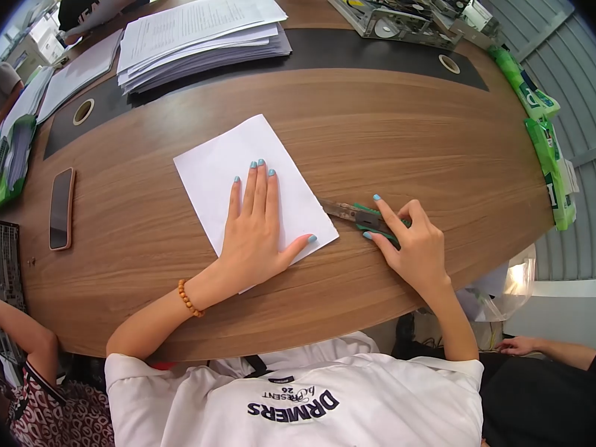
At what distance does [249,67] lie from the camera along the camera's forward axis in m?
0.338

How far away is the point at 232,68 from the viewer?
33.0cm

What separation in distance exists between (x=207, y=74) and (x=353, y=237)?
0.371 m

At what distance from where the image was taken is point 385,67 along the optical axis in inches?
16.49

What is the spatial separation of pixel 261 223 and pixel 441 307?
0.850 feet

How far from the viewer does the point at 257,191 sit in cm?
28.8

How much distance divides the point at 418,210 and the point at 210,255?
0.271 m

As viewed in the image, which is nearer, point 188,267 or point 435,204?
point 188,267

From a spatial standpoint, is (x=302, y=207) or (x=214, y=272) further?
(x=302, y=207)

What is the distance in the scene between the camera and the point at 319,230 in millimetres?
293

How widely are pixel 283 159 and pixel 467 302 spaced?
26.89 inches

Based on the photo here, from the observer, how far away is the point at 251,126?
0.310 m

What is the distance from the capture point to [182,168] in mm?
293

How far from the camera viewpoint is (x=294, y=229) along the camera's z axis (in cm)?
29.4

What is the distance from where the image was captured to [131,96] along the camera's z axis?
304 mm

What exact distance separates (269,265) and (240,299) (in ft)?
0.211

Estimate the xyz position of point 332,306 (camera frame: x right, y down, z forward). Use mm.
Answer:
(45, 109, 286)

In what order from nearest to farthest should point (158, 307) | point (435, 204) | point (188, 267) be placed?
point (158, 307) < point (188, 267) < point (435, 204)

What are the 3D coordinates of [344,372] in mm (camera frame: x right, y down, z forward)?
(58, 182, 236)

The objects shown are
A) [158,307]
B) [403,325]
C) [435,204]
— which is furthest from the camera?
[403,325]

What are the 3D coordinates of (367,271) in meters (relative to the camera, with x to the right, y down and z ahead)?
(0.094, 0.065, 0.296)

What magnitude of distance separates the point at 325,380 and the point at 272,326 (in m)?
0.098
